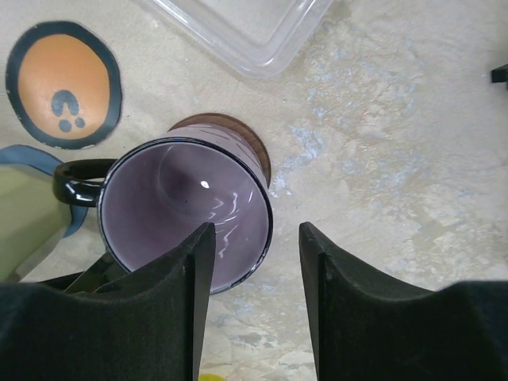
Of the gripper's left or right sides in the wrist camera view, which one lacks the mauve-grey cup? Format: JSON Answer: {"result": "right"}
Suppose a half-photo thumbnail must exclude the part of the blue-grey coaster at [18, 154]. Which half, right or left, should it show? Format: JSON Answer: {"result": "right"}
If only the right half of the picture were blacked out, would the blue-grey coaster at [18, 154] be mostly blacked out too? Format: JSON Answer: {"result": "no"}
